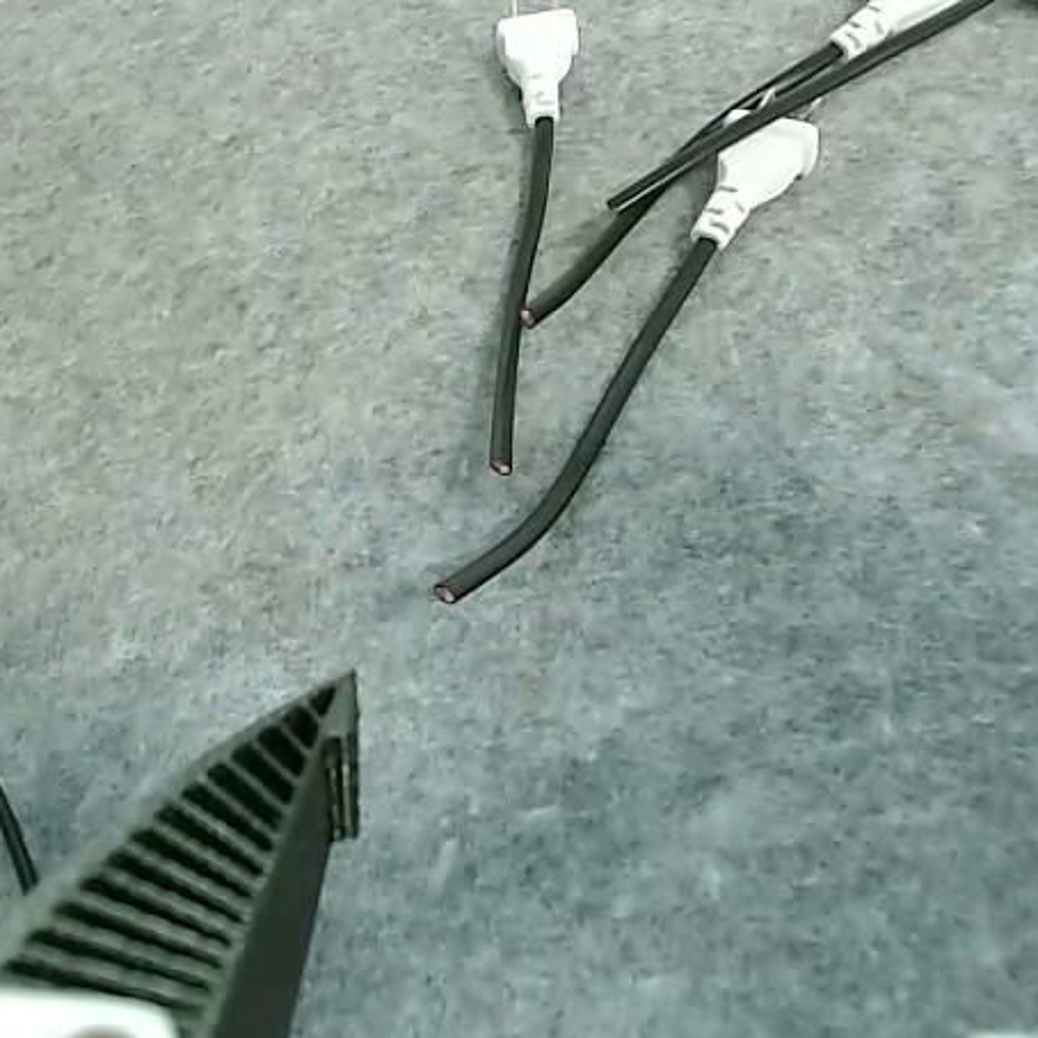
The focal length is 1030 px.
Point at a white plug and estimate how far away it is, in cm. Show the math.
Pixel: (538, 44)
Edges: (506, 67), (570, 67)
Span in pixels = 570 − 506 = 64 px
True span ≈ 1.8 cm
Distance from the camera = focal length × true span / span in pixels = 1030 × 1.8 / 64 = 29.0 cm
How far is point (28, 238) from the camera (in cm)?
32.0
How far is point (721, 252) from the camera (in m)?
0.256
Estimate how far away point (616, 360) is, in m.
0.247
